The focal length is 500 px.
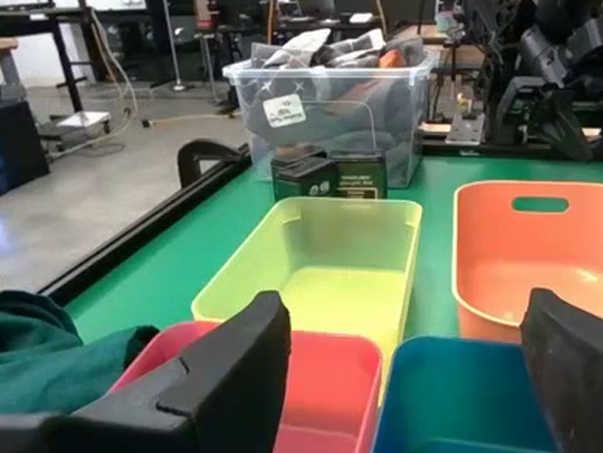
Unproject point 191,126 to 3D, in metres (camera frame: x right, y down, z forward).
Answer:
(-1.002, -0.927, 4.813)

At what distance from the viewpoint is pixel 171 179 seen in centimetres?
356.1

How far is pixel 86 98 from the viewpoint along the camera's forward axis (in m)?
5.765

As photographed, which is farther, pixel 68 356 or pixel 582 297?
pixel 582 297

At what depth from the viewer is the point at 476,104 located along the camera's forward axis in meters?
0.843

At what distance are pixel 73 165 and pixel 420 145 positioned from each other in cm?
382.1

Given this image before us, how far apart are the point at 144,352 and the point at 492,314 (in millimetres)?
252

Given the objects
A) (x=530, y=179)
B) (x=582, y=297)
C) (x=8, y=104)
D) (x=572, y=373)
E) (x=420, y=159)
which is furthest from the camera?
(x=8, y=104)

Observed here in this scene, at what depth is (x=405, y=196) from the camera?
0.611 m

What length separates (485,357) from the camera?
25.1 cm

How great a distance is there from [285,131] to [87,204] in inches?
114.61

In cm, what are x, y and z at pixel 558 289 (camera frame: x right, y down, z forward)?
(21.3, 5.2, 39.3)

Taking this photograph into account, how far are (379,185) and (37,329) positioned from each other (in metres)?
0.316

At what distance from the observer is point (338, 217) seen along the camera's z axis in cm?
44.5

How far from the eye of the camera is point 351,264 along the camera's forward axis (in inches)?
18.02

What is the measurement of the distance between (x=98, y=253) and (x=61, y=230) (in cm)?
264.4

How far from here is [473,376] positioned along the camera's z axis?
257 millimetres

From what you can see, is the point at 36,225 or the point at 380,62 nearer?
the point at 380,62

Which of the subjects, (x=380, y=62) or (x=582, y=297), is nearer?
(x=582, y=297)

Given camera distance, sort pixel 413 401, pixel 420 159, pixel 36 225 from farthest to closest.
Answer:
pixel 36 225
pixel 420 159
pixel 413 401

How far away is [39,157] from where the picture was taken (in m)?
3.816

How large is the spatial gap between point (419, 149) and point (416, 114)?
0.322ft

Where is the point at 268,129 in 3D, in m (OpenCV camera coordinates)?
(-0.040, -0.124, 0.656)
